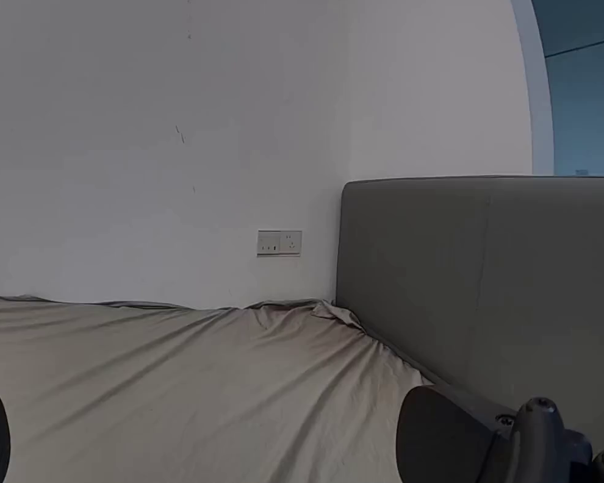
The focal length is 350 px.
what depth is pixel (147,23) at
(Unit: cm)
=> About 105.3 cm.
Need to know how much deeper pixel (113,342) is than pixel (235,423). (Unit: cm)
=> About 24.1 cm.
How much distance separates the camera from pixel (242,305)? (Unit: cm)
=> About 134.4 cm.
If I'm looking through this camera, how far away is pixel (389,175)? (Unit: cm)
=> About 120.9 cm.
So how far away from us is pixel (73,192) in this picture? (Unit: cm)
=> About 104.6 cm.
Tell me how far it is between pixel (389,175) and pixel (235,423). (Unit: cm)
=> About 93.6 cm.
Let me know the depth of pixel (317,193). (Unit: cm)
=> About 138.7 cm.
